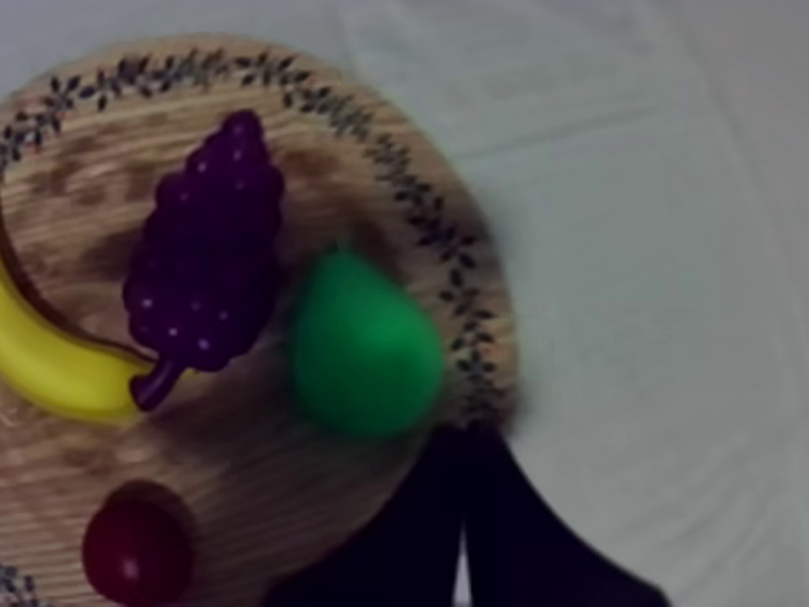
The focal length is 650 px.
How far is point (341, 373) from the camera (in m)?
0.234
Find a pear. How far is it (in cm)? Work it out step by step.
Pixel: (363, 350)
Opposite edges: (294, 319), (442, 383)
Size in pixels = √((442 - 294)² + (383 - 319)²) = 161 px
Physical size ≈ 6.2 cm
Distance = focal length × physical size / size in pixels = 650 × 6.2 / 161 = 25.0 cm
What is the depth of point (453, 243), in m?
0.304
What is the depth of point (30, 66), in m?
0.245
